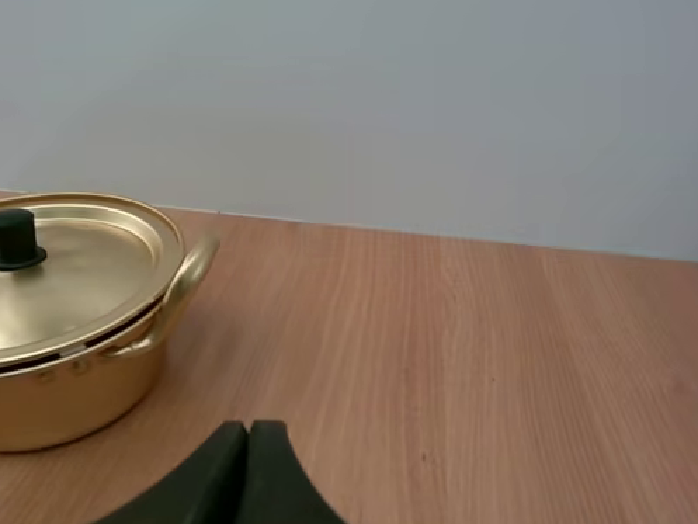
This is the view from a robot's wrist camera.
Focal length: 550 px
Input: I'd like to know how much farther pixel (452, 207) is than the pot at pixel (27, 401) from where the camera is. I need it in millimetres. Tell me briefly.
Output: From the viewpoint, pixel (452, 207) is farther than the pot at pixel (27, 401) by approximately 245 millimetres.
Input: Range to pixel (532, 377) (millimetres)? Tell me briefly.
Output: From the viewpoint of this photo, pixel (532, 377) is 335 millimetres away.
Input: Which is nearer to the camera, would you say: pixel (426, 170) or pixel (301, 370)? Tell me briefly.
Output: From the camera's viewpoint, the closer of pixel (426, 170) and pixel (301, 370) is pixel (301, 370).
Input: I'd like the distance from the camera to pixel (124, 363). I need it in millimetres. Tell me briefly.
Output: From where the picture was taken, pixel (124, 363) is about 254 millimetres away.
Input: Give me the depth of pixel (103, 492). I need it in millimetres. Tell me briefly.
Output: Measured from the camera, pixel (103, 492) is 242 millimetres away.
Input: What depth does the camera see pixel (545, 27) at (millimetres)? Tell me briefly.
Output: The z-distance from the camera to pixel (545, 27) is 402 millimetres.
